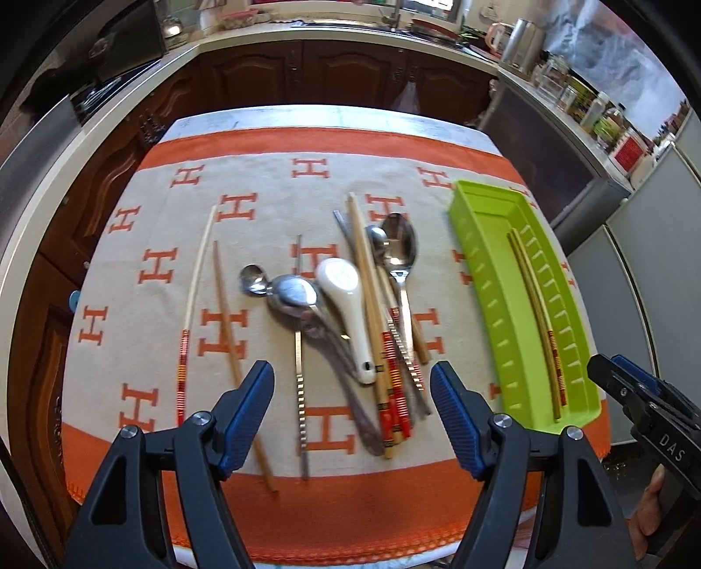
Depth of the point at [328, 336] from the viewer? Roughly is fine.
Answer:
I'd say 21 centimeters.
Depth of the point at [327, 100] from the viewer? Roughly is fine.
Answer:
I'd say 79 centimeters.
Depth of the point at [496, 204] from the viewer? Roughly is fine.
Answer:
I'd say 31 centimeters.
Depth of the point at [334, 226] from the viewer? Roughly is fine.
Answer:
I'd say 28 centimeters.
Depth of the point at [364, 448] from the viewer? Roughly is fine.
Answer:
I'd say 19 centimeters.
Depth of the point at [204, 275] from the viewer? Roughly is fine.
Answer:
I'd say 24 centimeters.
